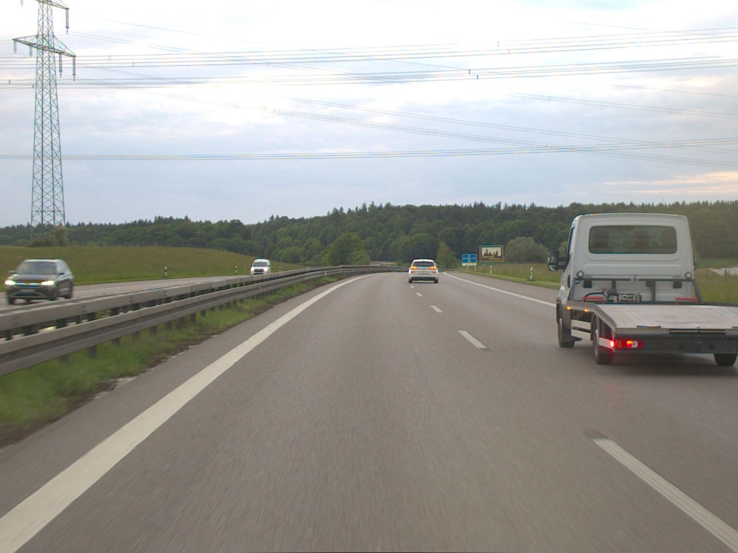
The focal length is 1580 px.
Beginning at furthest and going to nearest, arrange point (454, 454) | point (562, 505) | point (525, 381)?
1. point (525, 381)
2. point (454, 454)
3. point (562, 505)

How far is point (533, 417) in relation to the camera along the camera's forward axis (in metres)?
14.9

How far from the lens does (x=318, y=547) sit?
8.23 metres

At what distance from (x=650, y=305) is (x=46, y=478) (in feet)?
46.0

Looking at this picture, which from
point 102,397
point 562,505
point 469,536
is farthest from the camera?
point 102,397

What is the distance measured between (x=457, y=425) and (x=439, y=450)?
1.87 metres

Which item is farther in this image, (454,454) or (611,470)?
(454,454)

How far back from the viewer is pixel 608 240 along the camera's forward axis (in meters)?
23.5

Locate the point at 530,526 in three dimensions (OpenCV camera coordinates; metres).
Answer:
(0.91, 1.41, 8.97)

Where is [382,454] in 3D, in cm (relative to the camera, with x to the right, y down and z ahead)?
(10, 135, 1204)

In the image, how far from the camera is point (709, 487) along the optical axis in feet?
34.2

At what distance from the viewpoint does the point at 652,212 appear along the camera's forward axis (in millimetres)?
23556

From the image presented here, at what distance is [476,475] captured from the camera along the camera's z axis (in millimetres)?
10943

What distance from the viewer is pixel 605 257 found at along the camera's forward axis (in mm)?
23536

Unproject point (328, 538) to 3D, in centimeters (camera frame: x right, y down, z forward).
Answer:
(-22, 140, 849)

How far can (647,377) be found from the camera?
1967 centimetres

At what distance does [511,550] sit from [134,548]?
6.42 feet

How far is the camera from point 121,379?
1853 cm

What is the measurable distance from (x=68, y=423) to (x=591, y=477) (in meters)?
5.27

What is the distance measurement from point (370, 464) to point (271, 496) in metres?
1.66

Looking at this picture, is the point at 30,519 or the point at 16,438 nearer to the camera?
the point at 30,519

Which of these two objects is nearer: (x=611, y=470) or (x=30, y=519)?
(x=30, y=519)

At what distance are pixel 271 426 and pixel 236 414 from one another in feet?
3.43
